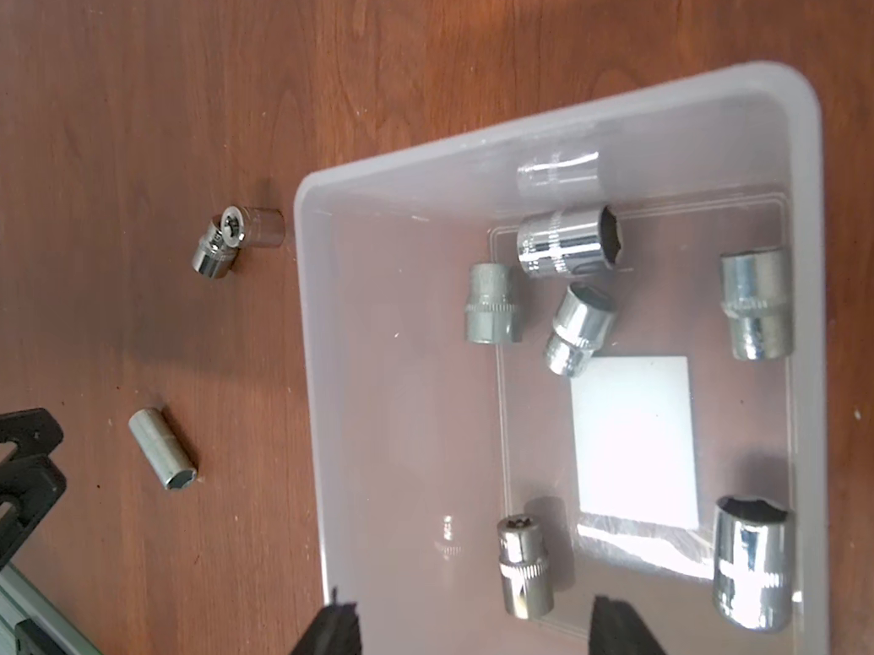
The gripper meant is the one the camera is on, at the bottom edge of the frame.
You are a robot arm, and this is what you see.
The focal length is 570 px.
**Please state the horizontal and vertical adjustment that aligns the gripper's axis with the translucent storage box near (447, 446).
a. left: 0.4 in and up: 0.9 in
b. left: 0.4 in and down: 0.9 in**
b. left: 0.4 in and down: 0.9 in

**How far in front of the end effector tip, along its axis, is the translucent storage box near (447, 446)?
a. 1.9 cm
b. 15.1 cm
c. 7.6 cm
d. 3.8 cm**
c. 7.6 cm

